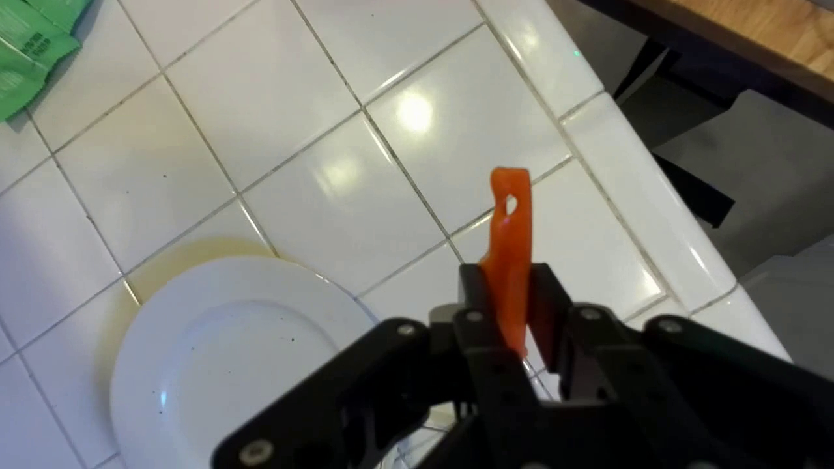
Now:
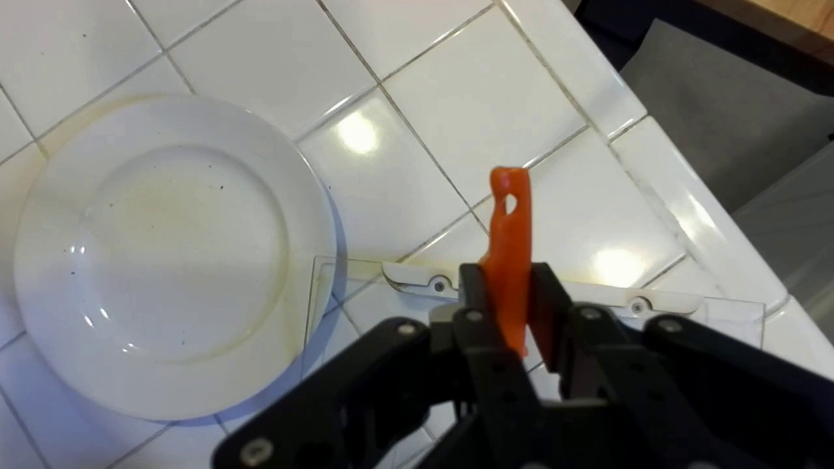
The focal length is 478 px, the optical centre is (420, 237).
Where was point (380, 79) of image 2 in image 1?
[451, 235]
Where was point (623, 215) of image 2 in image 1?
hidden
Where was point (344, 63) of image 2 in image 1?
[414, 216]
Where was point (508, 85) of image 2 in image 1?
[586, 249]
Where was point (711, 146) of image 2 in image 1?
[805, 162]
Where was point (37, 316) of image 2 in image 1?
[131, 452]
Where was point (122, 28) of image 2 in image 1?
[200, 169]
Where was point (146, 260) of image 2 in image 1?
[224, 405]
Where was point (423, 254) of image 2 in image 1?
hidden
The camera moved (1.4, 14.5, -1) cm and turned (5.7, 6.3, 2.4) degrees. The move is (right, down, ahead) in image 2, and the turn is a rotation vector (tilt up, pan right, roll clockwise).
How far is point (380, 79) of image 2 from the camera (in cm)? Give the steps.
Match in image 1: (451, 235)
Lens distortion: small
Without the rotation = (451, 235) rotated by (-5.7, -6.3, -2.4) degrees = (399, 283)
Shift in y = 283 - 79 = 204 px
Pixels from centre = 283 - 237 = 46 px
Depth = (focal length × move down - pixels from centre × move ahead) / shift = (478 × 14.5 - 46 × (-1)) / 204 = (6931 - (-46)) / 204 = 6977 / 204 = 34.2 cm
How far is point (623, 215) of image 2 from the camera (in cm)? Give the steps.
Match in image 1: hidden, so can't triangulate
Depth ≈ 33.0 cm
